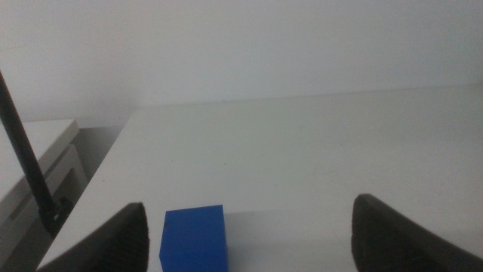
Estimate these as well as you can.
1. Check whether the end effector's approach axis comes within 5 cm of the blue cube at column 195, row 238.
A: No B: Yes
A
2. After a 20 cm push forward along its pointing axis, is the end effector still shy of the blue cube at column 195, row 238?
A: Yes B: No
B
